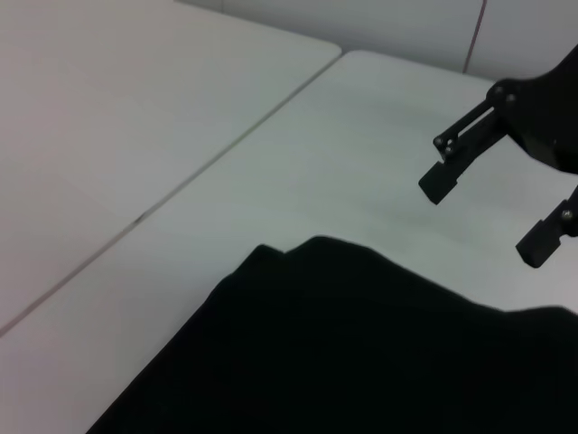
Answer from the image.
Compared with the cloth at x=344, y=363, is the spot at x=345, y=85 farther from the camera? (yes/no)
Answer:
yes
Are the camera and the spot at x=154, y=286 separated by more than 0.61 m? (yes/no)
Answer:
no
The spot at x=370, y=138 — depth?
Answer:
about 0.58 m
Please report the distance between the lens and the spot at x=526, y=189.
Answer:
about 0.53 m
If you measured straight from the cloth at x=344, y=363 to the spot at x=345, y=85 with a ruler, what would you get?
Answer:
about 0.43 m
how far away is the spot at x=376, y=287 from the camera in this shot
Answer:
about 0.39 m
